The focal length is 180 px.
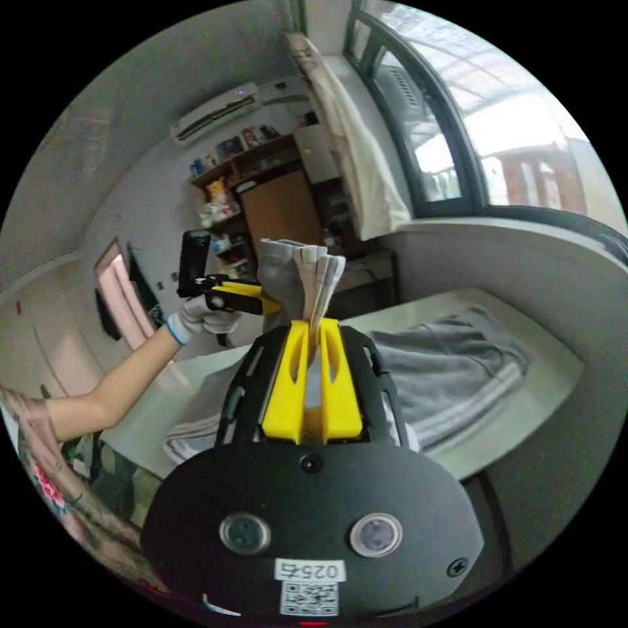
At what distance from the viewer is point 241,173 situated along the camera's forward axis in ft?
3.949

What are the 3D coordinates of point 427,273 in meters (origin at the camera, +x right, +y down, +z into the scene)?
(0.554, -0.236, 0.796)

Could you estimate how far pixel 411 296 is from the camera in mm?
1079

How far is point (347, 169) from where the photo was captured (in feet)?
2.597

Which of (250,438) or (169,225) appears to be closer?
(250,438)

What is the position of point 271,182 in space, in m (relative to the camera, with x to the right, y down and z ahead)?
(-0.348, -1.078, 1.172)

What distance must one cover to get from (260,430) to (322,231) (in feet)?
4.482

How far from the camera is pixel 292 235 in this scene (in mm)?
1278

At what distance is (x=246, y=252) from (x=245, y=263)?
0.116 m

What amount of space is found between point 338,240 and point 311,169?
61.5 centimetres

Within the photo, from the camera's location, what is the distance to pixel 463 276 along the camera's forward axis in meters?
0.530

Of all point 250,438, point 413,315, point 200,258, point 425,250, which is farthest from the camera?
point 425,250

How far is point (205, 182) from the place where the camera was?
4.136ft

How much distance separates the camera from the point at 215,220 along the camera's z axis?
128.6 centimetres

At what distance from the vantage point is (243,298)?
212 millimetres

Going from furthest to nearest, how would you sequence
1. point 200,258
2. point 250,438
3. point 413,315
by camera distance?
point 413,315 > point 200,258 > point 250,438

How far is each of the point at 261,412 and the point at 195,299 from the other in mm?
242

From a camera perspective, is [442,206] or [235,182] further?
[235,182]

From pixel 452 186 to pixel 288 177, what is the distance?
1157mm

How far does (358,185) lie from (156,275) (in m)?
2.377

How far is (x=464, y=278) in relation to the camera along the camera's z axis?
20.85 inches

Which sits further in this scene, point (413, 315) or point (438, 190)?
point (438, 190)

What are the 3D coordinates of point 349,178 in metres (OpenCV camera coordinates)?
(0.184, -0.778, 0.815)
